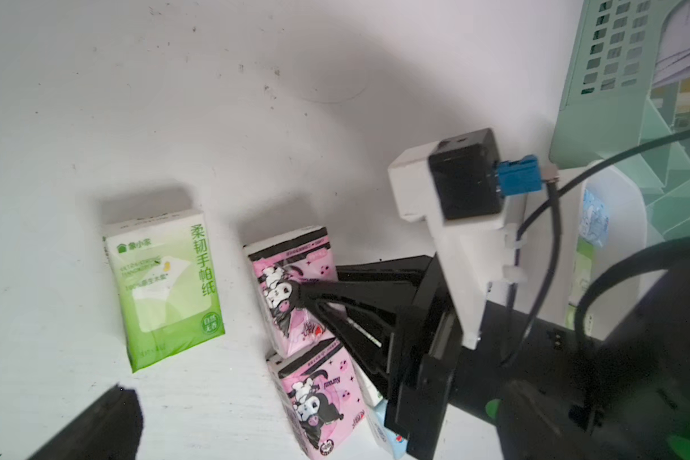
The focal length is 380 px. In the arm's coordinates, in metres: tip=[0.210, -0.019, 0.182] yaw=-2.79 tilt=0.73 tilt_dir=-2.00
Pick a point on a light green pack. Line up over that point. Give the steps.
Light green pack: pixel (156, 249)
Going straight down, the gripper lands at: (187, 287)
Gap right in the picture ≈ -0.016 m
Gap up in the picture ≈ 0.022 m
Picture right, in the arm's axes = (cos(yaw), sin(yaw)) = (cos(-2.79), sin(-2.79)) = (-0.939, -0.344)
Picture up, in the arm's axes = (-sin(yaw), cos(yaw)) = (0.344, -0.939)
Move = gap right × picture right + gap up × picture up = -0.016 × (-0.939, -0.344) + 0.022 × (0.344, -0.939) = (0.023, -0.015) m
Target = tip + move = (0.210, -0.019) + (0.023, -0.015) = (0.233, -0.034) m
Length of the move = √(0.023² + (-0.015)²) = 0.027 m
Lined up before moving (within 0.02 m)? 0.027 ≥ 0.02, so no
